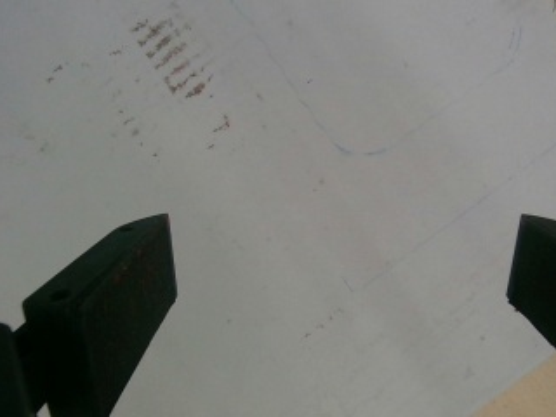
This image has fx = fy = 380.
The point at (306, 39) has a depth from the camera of 11.3 inches.
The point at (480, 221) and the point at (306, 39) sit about 7.5 inches from each other.
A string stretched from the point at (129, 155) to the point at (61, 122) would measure 2.2 inches.
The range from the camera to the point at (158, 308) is 3.5 inches.
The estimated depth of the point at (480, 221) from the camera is 10.7 inches.
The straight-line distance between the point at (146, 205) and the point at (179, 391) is 5.4 inches.
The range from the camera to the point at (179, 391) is 10.9 inches.
